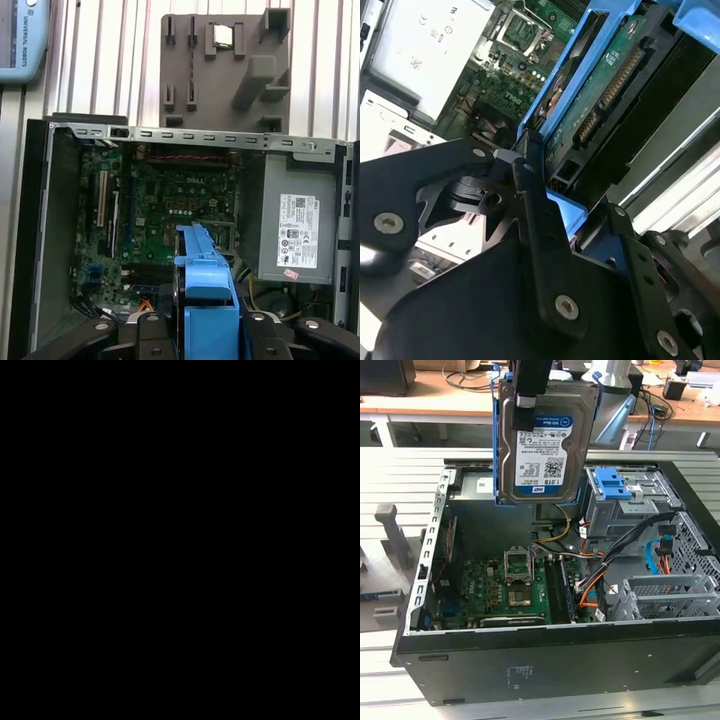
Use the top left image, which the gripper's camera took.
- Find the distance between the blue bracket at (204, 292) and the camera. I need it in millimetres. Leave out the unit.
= 120
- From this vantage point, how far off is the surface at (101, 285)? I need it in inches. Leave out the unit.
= 17.8
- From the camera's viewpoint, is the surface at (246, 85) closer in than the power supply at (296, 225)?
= no
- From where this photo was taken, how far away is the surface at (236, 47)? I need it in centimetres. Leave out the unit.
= 47.7
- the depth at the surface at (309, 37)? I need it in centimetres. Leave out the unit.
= 49.3
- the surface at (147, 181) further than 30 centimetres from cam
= yes
